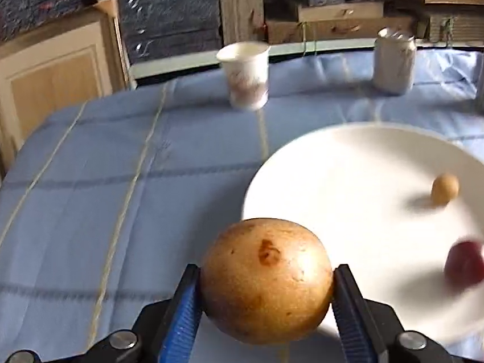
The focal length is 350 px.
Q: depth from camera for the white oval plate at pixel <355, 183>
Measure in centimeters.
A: 34.8 cm
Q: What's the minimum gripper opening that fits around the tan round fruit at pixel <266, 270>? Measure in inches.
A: 1.7 in
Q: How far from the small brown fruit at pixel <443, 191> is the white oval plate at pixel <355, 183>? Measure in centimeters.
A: 9.1 cm
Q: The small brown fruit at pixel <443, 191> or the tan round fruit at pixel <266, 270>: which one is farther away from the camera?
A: the small brown fruit
